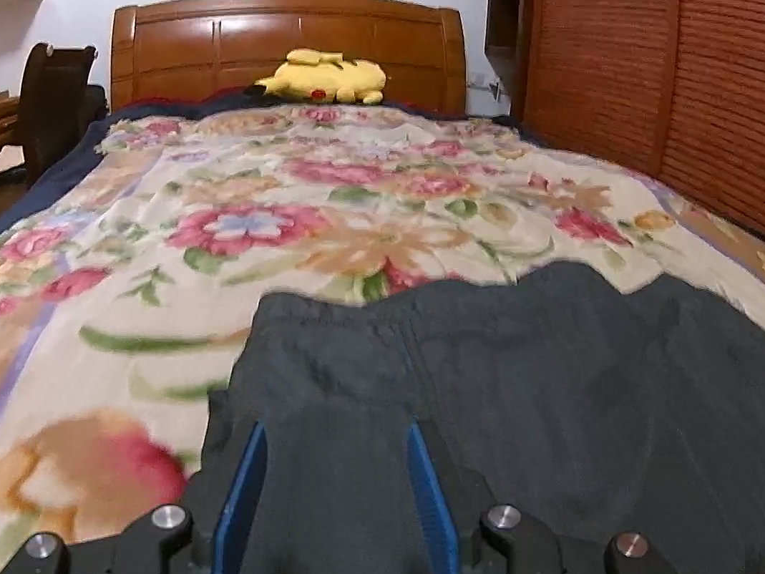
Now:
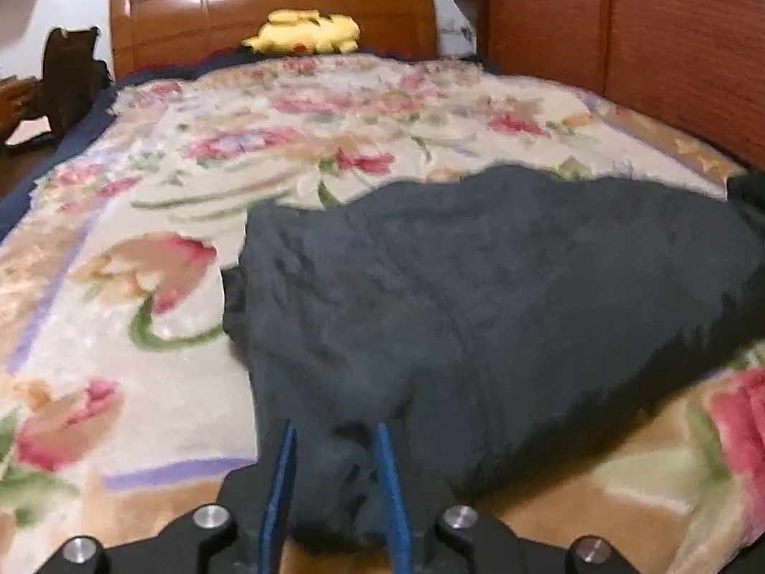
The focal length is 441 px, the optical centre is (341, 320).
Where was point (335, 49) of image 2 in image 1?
[358, 99]
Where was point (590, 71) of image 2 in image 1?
[644, 150]
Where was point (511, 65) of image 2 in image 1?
[550, 133]
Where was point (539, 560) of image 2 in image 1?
on the gripper
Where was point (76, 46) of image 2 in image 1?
[66, 68]
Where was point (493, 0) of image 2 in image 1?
[534, 60]
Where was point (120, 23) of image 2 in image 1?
[123, 46]
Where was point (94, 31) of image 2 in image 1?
[90, 52]
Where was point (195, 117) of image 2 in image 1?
[191, 173]
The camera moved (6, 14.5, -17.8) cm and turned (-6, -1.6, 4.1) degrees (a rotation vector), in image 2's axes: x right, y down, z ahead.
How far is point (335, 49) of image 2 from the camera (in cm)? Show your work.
Match in image 1: (358, 99)
Lens distortion: too large to triangulate
Depth ≈ 152.5 cm
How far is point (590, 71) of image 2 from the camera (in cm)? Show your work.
Match in image 1: (644, 150)
Lens distortion: too large to triangulate
Depth ≈ 105.4 cm
